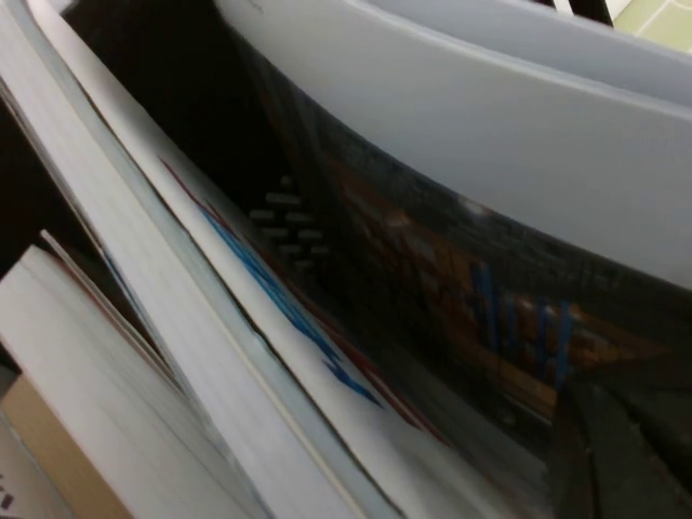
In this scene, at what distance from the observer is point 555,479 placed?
113mm

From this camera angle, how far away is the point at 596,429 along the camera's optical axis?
0.315ft

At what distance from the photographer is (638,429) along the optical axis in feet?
0.315

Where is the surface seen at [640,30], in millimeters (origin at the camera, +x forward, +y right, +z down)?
(568, 251, -203)

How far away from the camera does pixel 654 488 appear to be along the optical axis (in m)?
0.082

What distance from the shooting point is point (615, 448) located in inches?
3.58

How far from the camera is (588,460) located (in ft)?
0.299

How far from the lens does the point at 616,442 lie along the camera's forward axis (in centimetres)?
9.2

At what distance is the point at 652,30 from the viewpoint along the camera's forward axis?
0.566 m

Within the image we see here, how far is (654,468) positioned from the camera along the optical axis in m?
0.086

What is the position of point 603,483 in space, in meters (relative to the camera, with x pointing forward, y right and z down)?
(0.084, 0.032, 0.027)
